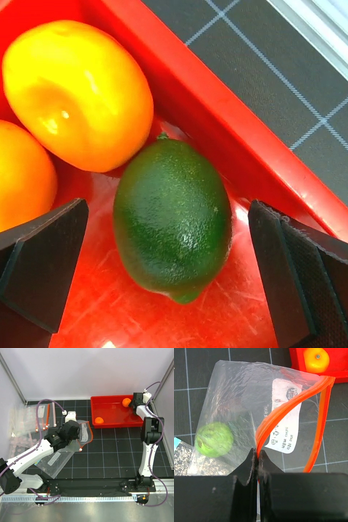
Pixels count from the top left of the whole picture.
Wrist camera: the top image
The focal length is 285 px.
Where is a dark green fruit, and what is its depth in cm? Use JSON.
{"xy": [172, 217], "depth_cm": 13.8}
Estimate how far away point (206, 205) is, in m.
0.14
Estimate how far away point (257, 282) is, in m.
0.19
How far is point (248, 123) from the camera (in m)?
0.12
